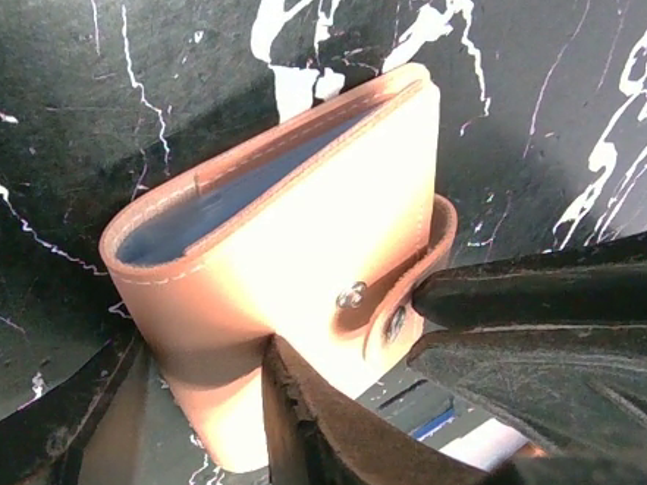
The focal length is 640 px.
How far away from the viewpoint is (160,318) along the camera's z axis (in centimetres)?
11.8

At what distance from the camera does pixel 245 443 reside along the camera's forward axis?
164 mm

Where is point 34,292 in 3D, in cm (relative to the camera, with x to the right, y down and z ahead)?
(-5.5, 0.9, 11.3)

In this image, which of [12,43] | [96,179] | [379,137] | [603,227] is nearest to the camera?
[12,43]

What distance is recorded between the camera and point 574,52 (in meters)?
0.189

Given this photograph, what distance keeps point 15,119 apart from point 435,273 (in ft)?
0.364

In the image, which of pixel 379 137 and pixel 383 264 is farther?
pixel 383 264

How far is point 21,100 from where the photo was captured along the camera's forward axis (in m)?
0.088

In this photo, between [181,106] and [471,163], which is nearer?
[181,106]

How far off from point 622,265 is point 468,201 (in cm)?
6.6

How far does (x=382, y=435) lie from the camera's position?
0.280 ft

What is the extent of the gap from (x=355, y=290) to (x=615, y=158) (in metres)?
0.161

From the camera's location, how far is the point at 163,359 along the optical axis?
0.132 meters

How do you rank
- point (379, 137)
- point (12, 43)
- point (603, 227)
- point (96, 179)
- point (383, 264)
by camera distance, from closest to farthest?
point (12, 43) → point (96, 179) → point (379, 137) → point (383, 264) → point (603, 227)

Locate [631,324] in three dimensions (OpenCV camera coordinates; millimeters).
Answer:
(68, 19, 155)

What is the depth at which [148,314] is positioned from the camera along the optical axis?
0.386ft

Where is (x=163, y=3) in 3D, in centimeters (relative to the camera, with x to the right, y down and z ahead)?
(-2.4, -3.6, 9.4)

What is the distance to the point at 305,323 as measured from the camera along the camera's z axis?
0.144 metres

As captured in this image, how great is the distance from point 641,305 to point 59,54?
13.1 centimetres

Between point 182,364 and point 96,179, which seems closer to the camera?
point 96,179

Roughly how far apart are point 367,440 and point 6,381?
0.272 feet

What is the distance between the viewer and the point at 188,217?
0.114 m
